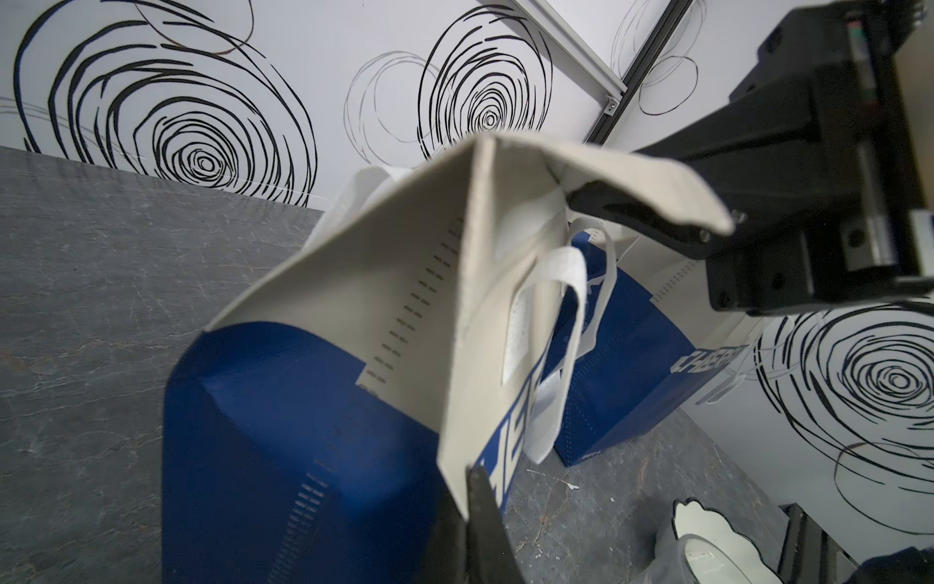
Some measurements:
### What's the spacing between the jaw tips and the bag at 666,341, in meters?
Something like 0.289 m.

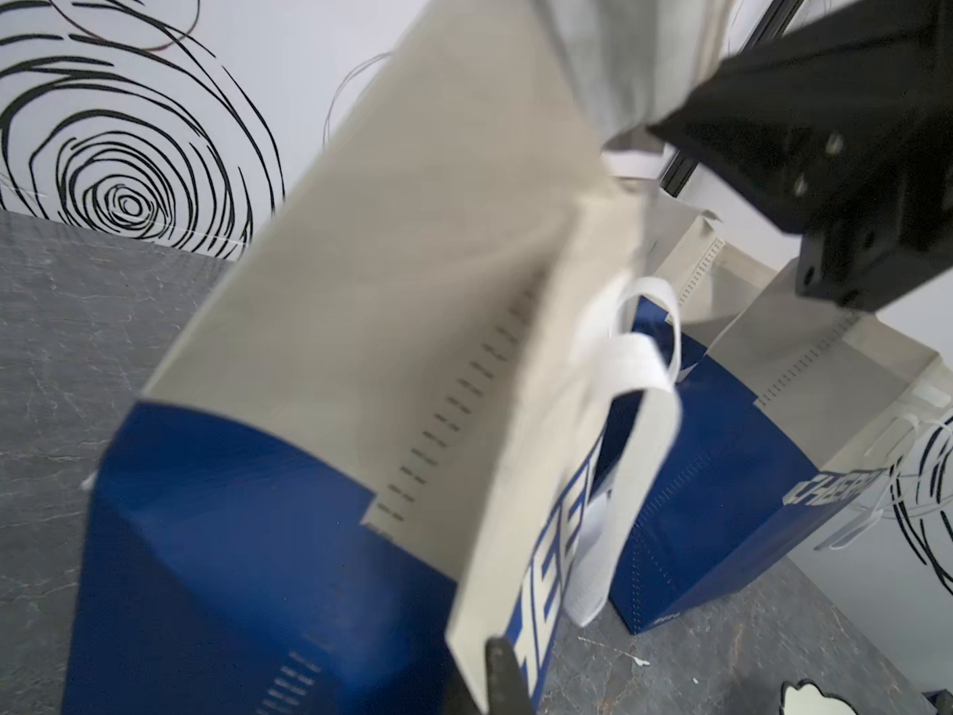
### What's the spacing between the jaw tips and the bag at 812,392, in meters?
Something like 0.306 m.

